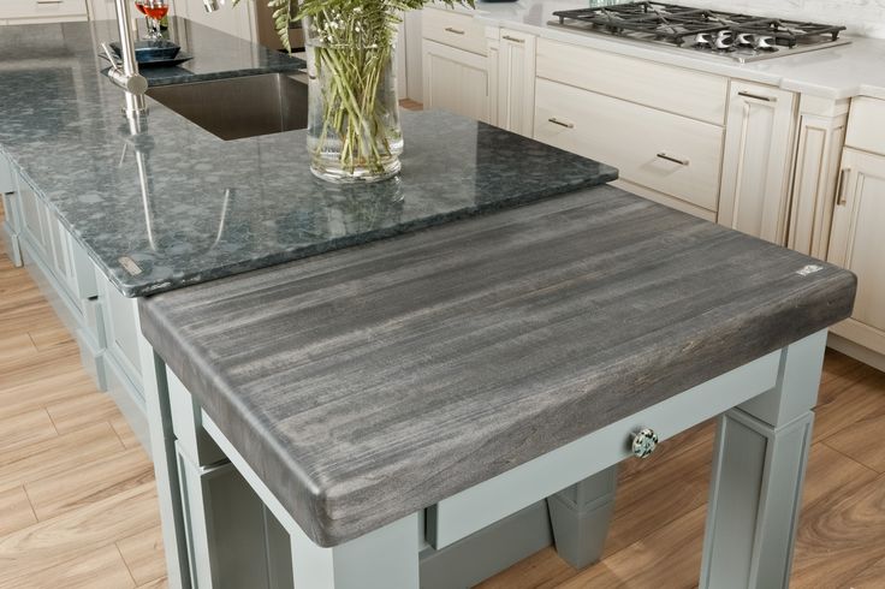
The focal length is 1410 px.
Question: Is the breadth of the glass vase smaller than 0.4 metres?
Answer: Yes

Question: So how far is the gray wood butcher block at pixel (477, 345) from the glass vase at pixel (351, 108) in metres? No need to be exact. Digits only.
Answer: 0.5

